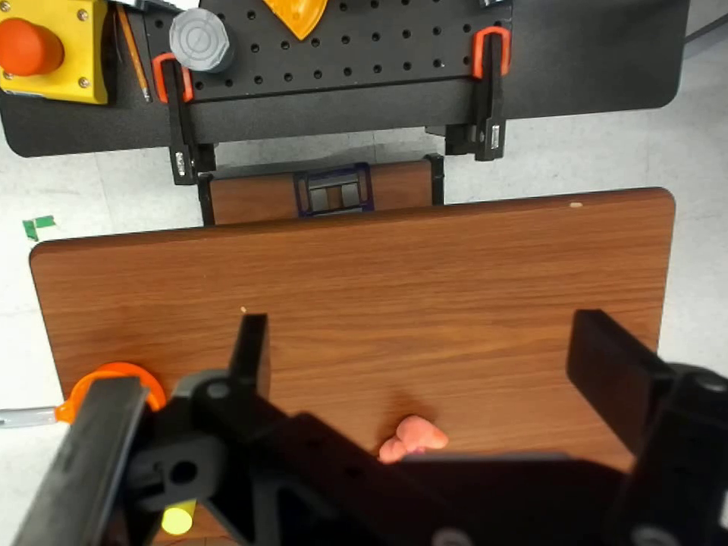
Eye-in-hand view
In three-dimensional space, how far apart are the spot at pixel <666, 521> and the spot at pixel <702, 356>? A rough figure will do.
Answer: 1698mm
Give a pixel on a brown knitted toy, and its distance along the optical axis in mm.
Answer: I don't see the brown knitted toy anywhere in the frame.
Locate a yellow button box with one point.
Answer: <58, 49>
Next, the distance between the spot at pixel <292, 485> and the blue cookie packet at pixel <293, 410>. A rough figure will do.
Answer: I can't answer that: there isn't a blue cookie packet in the photo.
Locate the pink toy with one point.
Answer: <416, 434>
